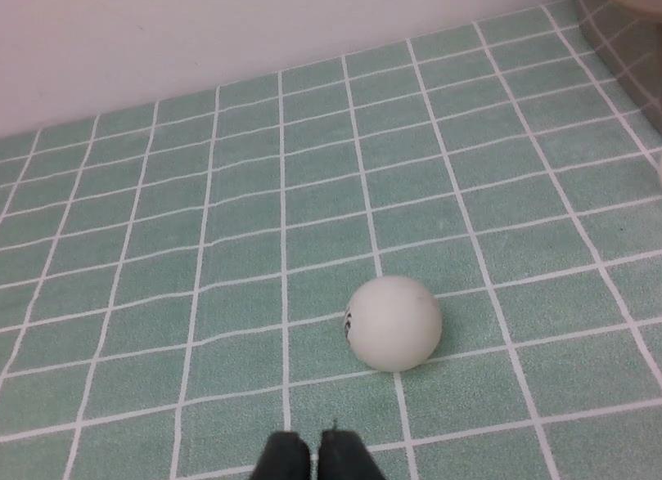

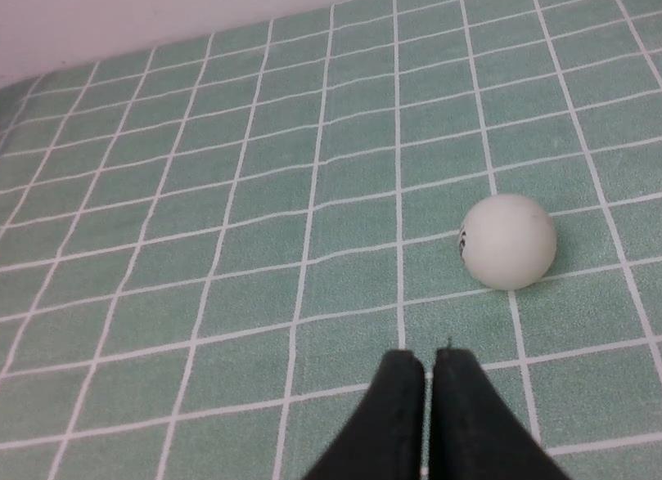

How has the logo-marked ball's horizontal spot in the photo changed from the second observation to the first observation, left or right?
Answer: Left
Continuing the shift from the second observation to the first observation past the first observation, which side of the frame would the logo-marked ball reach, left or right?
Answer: Left
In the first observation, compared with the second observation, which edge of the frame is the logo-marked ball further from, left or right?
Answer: Right
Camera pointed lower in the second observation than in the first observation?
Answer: Yes
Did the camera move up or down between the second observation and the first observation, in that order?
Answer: Up
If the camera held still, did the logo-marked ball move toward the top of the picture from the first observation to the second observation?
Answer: Yes
